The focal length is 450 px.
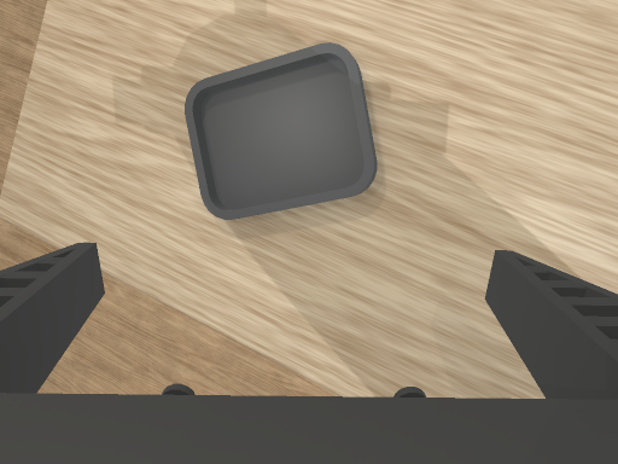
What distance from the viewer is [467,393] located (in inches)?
12.68

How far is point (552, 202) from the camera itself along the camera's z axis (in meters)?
0.295

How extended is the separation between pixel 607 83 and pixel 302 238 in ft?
0.739

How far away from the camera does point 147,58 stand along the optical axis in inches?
14.46

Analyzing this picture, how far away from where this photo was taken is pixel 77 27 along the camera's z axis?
1.256ft

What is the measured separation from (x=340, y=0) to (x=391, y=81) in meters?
0.069

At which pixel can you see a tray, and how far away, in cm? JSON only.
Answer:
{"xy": [281, 133], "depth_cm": 33.9}

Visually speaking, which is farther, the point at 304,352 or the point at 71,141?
the point at 71,141

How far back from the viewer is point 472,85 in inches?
11.88

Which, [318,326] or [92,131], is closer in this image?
[318,326]

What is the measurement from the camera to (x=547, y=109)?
291 millimetres

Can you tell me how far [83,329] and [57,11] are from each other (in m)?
1.212

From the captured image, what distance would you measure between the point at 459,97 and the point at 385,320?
0.546 feet

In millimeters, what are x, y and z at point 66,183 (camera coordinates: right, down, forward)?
(-217, -44, 402)

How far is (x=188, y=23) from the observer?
0.354 meters

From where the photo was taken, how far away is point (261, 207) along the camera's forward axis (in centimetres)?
33.5

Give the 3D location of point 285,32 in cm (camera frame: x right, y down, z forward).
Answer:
(-1.8, -14.9, 33.4)

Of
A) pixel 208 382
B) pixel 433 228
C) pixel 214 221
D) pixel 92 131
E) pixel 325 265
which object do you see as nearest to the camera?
pixel 433 228
